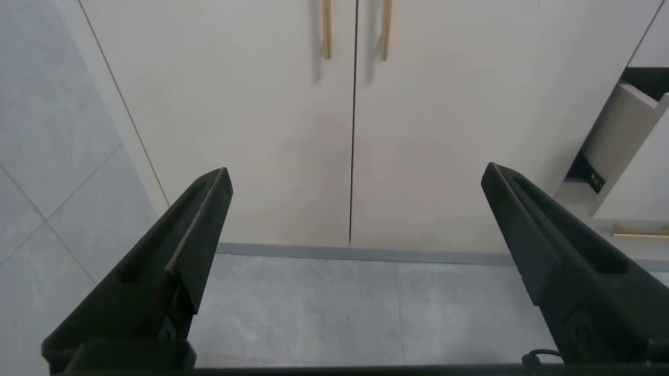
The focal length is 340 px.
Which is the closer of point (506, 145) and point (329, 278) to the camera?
point (506, 145)

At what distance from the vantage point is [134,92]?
591mm

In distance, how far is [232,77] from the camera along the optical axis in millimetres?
561

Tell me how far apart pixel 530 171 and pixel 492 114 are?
0.157 metres

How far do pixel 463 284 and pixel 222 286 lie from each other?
24.34 inches

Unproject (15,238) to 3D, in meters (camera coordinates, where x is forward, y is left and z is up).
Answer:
(0.463, 0.436, -0.062)

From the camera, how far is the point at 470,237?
76.7 cm

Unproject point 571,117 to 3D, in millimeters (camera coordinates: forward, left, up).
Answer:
(561, -404, 129)

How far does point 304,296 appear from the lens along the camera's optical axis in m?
0.849

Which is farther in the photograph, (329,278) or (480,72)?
(329,278)

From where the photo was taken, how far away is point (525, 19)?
47.1cm

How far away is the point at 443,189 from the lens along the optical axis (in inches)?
26.93

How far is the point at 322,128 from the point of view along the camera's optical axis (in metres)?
0.614

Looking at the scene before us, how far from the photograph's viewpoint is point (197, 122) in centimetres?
62.1

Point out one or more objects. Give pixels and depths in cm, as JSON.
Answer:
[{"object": "cabinet doors", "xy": [361, 115], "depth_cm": 59.1}, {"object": "floor", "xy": [355, 312], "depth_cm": 81.3}]

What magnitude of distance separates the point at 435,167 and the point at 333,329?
433 millimetres

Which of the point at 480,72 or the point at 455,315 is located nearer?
the point at 480,72

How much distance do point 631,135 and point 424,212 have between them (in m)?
0.365
